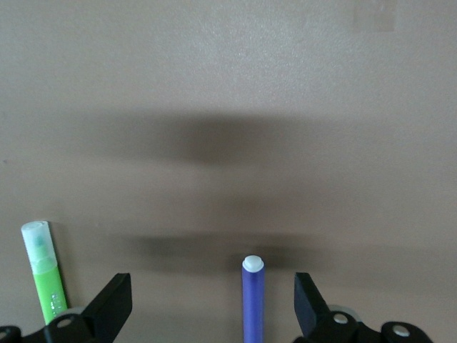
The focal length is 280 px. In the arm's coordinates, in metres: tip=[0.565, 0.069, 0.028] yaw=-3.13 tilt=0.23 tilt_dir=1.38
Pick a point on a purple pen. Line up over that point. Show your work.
Purple pen: pixel (253, 299)
Going straight down, the gripper lands at: (218, 246)
Gap right in the image ≈ 0.025 m
Gap up in the image ≈ -0.039 m
Image right, in the arm's axes = (cos(yaw), sin(yaw)) = (cos(-3.13), sin(-3.13)) = (-1.000, -0.012)
Image up, in the arm's axes = (-sin(yaw), cos(yaw)) = (0.012, -1.000)
Move = gap right × image right + gap up × image up = 0.025 × (-1.000, -0.012) + (-0.039) × (0.012, -1.000) = (-0.025, 0.039) m
Goal = tip + move = (0.565, 0.069) + (-0.025, 0.039) = (0.540, 0.108) m
Distance to move = √((-0.025)² + 0.039²) = 0.046 m
Lined up to begin with (within 0.02 m)? 0.046 ≥ 0.02, so no
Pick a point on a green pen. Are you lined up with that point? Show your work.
Green pen: pixel (43, 271)
Going straight down, the gripper lands at: (218, 246)
Gap right in the image ≈ -0.126 m
Gap up in the image ≈ -0.015 m
Image right, in the arm's axes = (cos(yaw), sin(yaw)) = (cos(-3.13), sin(-3.13)) = (-1.000, -0.012)
Image up, in the arm's axes = (-sin(yaw), cos(yaw)) = (0.012, -1.000)
Move = gap right × image right + gap up × image up = -0.126 × (-1.000, -0.012) + (-0.015) × (0.012, -1.000) = (0.126, 0.017) m
Goal = tip + move = (0.565, 0.069) + (0.126, 0.017) = (0.691, 0.086) m
Distance to move = √(0.126² + 0.017²) = 0.127 m
Lined up (within 0.02 m)? 0.127 ≥ 0.02, so no
